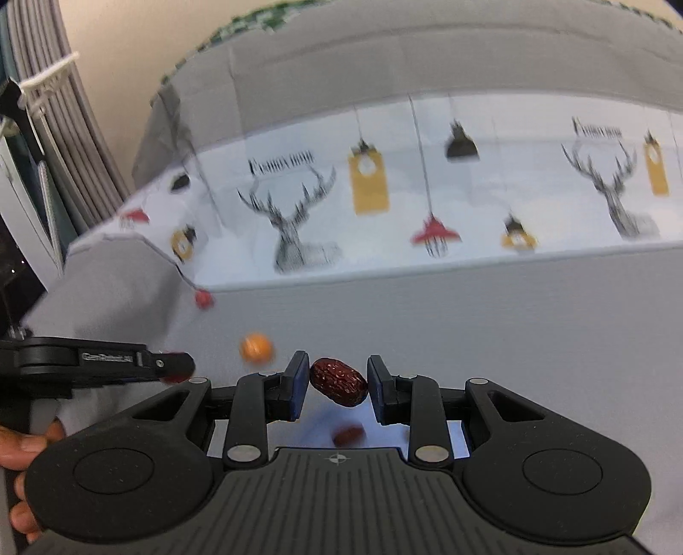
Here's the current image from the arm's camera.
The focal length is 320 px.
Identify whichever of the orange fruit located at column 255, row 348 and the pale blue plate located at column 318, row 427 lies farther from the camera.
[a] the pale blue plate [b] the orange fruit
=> [b] the orange fruit
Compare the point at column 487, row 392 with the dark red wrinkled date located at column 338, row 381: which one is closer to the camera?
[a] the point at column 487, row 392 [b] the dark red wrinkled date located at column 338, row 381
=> [a] the point at column 487, row 392
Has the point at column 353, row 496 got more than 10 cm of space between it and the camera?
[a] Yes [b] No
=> [b] No
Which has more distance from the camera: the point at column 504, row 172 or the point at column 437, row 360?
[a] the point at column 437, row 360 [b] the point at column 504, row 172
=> [b] the point at column 504, row 172
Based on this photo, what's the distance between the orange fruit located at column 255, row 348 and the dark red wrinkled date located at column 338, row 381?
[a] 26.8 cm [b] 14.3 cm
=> [a] 26.8 cm
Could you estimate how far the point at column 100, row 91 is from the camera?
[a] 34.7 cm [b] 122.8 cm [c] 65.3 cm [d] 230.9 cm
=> [c] 65.3 cm
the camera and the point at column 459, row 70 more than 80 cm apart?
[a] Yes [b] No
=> [b] No
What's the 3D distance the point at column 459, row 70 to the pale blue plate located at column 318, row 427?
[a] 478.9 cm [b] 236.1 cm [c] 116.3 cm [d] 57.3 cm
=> [d] 57.3 cm
